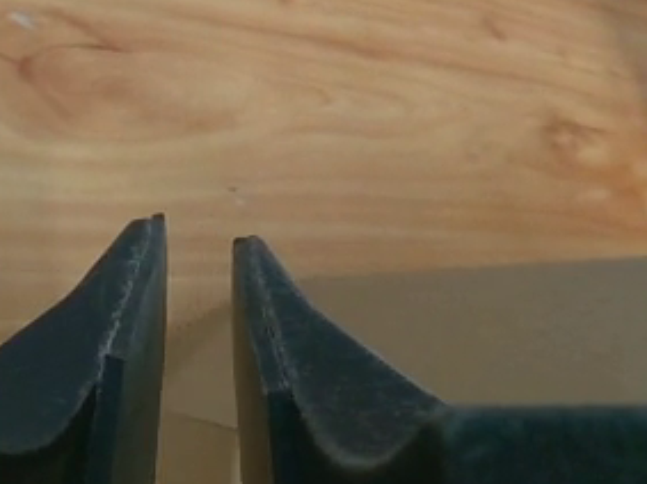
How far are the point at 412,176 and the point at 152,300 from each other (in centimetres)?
33.0

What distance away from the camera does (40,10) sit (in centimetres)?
33.4

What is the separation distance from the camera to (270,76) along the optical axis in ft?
1.309

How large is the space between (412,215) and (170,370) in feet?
0.523

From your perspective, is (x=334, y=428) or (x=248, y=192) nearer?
(x=334, y=428)

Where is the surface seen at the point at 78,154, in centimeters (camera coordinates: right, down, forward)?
(-9.1, -3.3, 32.6)

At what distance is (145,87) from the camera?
1.161 feet

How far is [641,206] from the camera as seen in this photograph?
544 mm

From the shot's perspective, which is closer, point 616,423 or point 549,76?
point 616,423

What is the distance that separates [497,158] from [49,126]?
9.70 inches

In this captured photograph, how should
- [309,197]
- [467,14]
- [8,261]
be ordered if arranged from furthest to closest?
[467,14]
[309,197]
[8,261]

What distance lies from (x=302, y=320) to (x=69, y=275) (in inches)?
8.76

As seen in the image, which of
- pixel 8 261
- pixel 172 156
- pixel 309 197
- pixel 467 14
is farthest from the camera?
pixel 467 14

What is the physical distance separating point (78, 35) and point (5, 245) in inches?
3.76

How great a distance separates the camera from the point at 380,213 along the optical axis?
413 mm

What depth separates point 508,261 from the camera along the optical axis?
0.456 metres

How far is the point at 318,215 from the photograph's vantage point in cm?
39.0

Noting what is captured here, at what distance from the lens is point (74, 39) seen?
34.0 cm

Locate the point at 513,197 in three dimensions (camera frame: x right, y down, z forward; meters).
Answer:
(0.096, -0.024, 0.475)

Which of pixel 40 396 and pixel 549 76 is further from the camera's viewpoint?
pixel 549 76

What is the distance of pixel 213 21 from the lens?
38.8cm

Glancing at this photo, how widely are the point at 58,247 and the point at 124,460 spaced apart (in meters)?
0.239

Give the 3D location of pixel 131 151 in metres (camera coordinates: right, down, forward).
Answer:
(-0.074, -0.035, 0.341)
